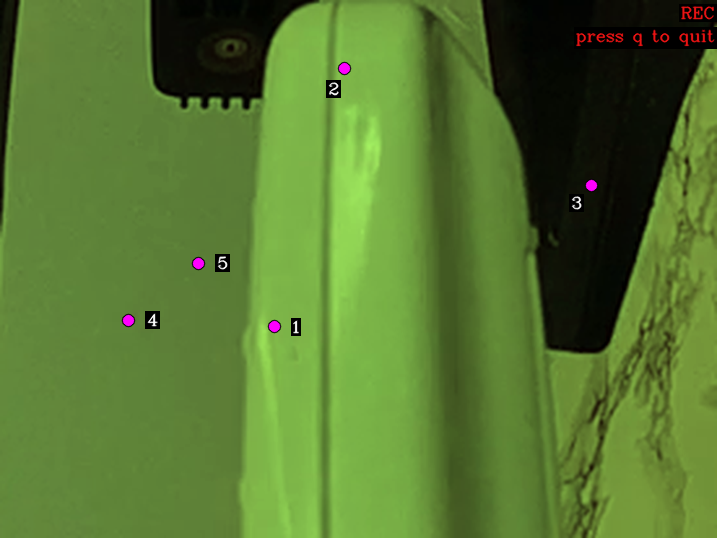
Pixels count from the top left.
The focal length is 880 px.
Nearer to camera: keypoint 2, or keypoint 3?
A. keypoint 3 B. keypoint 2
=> B. keypoint 2
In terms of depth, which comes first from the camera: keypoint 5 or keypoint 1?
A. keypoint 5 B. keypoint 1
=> B. keypoint 1
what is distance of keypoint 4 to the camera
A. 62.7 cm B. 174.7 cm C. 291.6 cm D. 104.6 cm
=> A. 62.7 cm
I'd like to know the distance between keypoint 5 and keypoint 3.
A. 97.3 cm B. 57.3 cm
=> B. 57.3 cm
